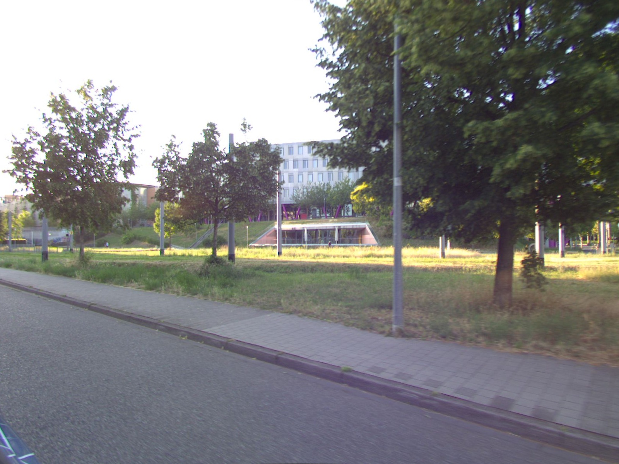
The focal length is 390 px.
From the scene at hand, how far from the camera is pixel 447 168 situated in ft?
20.2

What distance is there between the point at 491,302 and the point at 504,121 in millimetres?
3962

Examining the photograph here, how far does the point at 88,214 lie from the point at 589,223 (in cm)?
1784

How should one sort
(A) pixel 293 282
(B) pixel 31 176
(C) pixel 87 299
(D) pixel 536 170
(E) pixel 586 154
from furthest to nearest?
(B) pixel 31 176, (A) pixel 293 282, (C) pixel 87 299, (D) pixel 536 170, (E) pixel 586 154

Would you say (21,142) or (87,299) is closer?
(87,299)

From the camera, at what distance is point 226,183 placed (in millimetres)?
15690

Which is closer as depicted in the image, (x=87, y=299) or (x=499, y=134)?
(x=499, y=134)

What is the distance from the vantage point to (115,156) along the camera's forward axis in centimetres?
1842

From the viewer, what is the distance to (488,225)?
24.8 ft

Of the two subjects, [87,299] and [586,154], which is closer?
[586,154]

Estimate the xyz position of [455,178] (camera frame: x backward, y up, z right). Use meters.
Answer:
(-6.09, 0.82, 2.27)

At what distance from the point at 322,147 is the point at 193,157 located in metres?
8.74

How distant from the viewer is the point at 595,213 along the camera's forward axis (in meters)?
5.58

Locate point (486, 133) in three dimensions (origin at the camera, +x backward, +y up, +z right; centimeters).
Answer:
(-592, 146, 268)

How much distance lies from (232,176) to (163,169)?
2.99 metres

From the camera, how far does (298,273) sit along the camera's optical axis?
1638 cm

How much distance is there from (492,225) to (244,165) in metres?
9.55

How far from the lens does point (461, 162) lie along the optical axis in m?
6.83

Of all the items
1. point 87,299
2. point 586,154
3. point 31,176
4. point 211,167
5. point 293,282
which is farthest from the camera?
point 31,176

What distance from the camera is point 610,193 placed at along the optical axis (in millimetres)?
6606

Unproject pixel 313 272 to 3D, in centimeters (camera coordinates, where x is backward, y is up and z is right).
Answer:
(-1748, -177, 20)

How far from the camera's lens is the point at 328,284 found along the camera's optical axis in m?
12.5

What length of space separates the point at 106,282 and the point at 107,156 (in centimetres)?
860
